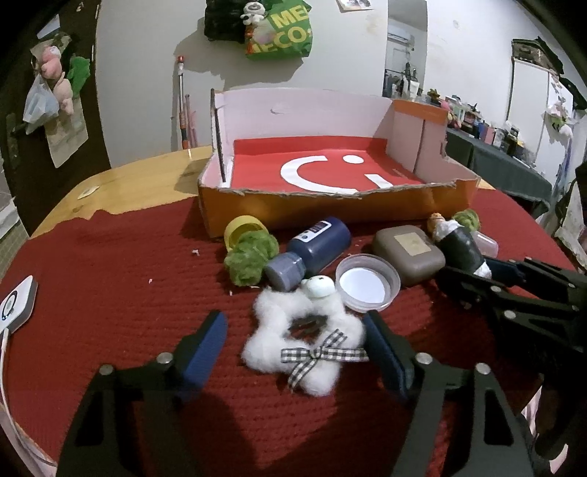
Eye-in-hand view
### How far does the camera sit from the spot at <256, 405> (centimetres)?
The depth is 8.6 centimetres.

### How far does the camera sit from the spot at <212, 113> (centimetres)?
It's roughly 17.9 centimetres from the lens.

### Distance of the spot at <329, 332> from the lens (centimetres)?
10.3 centimetres.

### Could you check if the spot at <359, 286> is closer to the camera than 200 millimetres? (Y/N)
Y

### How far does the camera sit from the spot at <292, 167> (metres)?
Roughly 0.280 metres.

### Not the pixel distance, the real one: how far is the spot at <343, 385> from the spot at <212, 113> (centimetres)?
Just about 24.3 centimetres.

